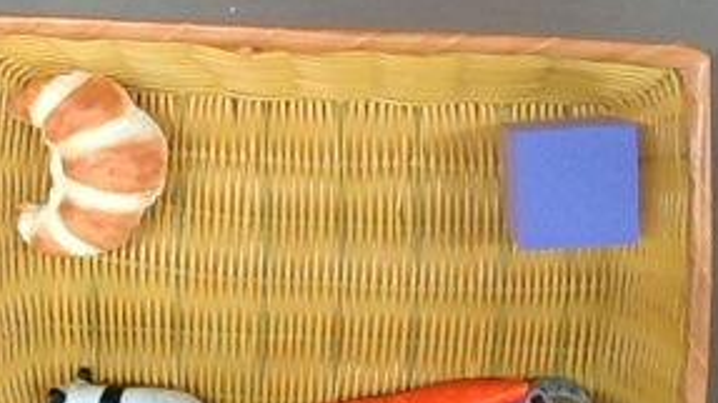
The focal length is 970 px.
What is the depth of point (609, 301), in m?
0.546
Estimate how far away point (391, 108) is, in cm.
53.9
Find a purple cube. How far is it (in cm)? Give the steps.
Position in the image: (571, 173)
Opposite edges: (503, 187), (638, 181)
Apparent size = sqrt((638 - 503)^2 + (187 - 181)^2) = 135 px
Physical size ≈ 6.6 cm
Depth = focal length * physical size / apparent size = 970 * 6.6 / 135 = 47.4 cm
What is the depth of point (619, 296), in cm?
54.2
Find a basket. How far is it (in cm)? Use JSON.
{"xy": [321, 259], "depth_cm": 54.8}
